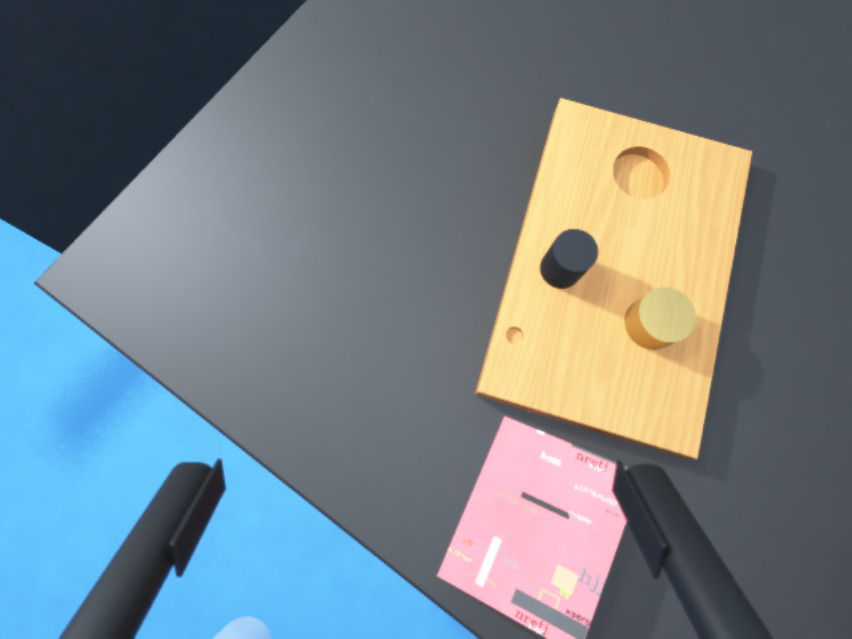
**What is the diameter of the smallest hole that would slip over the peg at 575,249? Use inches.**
1 in.

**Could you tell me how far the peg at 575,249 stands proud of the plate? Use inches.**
1 in.

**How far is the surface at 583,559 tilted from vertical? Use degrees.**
71°.

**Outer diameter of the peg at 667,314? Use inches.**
1 in.

